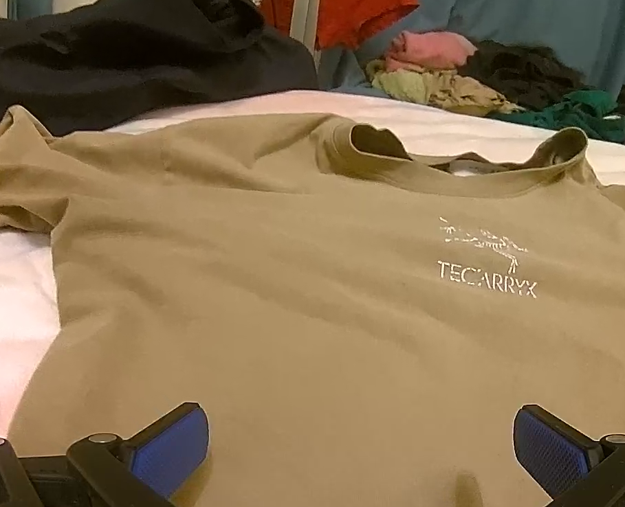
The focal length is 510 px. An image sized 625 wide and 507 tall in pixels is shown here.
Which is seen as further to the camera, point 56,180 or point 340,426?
point 56,180

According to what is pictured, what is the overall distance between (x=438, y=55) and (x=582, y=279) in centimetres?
117.9

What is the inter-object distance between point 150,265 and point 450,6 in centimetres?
142.0

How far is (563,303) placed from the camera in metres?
0.272

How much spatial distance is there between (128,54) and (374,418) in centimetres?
40.4

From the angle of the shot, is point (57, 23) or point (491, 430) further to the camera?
point (57, 23)

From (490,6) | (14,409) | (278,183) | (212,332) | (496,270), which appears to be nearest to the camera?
(14,409)

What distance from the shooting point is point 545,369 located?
0.227 m

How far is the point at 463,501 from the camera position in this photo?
16.7 centimetres

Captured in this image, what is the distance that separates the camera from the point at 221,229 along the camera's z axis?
29.0 centimetres

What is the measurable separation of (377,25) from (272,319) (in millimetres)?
1122

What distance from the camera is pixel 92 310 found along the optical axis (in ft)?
0.777

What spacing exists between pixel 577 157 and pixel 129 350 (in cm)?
39.2

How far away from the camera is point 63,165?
12.47 inches

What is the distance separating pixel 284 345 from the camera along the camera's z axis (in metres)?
0.227

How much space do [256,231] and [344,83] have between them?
1.198 meters

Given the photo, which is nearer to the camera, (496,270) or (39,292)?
(39,292)

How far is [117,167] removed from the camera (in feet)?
1.188

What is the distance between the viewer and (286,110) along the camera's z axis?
52.5 centimetres

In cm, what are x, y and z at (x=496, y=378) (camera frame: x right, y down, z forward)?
(8.4, 5.7, 22.1)

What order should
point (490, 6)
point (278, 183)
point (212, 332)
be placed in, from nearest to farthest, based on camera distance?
point (212, 332), point (278, 183), point (490, 6)

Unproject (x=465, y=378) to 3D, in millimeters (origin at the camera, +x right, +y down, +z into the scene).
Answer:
(69, 56, 220)

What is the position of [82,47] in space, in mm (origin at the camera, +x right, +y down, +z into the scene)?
(-218, -194, 420)
